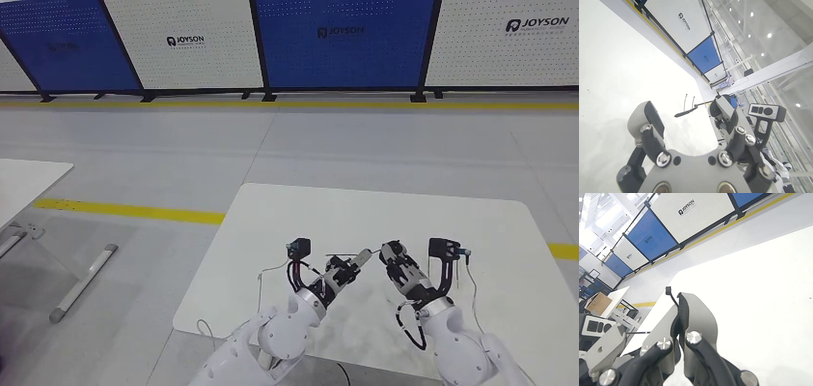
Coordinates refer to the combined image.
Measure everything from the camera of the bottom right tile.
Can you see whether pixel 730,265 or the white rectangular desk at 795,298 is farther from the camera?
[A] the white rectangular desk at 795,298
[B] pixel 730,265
[B] pixel 730,265
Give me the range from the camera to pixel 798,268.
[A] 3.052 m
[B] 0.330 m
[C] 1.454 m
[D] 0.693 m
[B] 0.330 m
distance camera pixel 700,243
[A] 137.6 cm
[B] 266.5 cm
[B] 266.5 cm
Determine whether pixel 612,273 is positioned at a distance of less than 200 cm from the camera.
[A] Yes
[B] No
[B] No
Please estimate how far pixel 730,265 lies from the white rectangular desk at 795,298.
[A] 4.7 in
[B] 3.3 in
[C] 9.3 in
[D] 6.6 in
[C] 9.3 in
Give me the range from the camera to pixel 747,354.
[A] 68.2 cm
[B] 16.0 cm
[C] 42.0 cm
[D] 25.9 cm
[D] 25.9 cm
